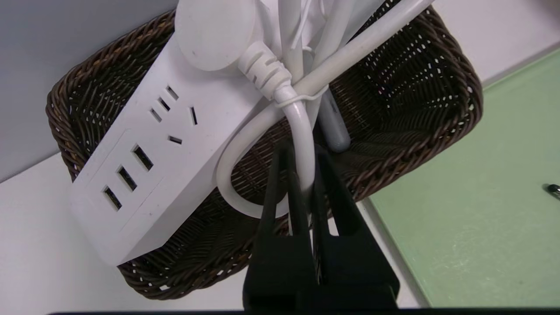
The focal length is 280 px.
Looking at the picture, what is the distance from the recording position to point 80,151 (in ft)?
0.72

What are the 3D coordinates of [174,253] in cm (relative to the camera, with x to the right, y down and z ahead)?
(-8.7, 7.9, 23.5)

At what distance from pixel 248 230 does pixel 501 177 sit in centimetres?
25.9

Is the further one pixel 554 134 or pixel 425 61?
pixel 554 134

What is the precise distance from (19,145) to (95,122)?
0.13 metres

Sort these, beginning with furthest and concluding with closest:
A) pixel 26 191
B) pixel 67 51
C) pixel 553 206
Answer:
1. pixel 26 191
2. pixel 553 206
3. pixel 67 51

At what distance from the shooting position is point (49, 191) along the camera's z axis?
0.34 meters

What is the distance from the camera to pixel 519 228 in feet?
0.89

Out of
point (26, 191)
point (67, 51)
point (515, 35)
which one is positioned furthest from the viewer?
point (26, 191)

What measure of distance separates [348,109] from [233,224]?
16.5 centimetres

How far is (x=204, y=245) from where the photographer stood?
0.790 ft

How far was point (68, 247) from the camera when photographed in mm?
320

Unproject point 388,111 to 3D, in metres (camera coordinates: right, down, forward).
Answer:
(0.110, -0.049, 0.285)

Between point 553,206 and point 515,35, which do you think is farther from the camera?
point 515,35

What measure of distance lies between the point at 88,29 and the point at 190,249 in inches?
7.57

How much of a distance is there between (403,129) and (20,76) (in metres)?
0.32

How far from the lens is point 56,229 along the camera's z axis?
32.6cm

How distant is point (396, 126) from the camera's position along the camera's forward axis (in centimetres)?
26.2

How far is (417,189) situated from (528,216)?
4.20 inches

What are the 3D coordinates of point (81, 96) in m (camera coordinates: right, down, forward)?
(-0.166, -0.053, 0.234)

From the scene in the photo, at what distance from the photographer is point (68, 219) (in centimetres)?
32.6

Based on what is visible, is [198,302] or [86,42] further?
[198,302]

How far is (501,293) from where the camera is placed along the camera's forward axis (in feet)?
0.87
